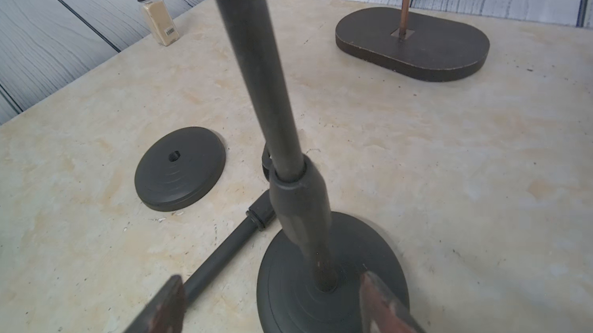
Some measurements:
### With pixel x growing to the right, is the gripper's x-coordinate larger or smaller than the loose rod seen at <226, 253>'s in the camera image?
Larger

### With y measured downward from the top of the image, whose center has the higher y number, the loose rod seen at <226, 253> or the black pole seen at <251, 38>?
The loose rod

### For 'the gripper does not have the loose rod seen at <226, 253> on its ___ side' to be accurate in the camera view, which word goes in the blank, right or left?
Right

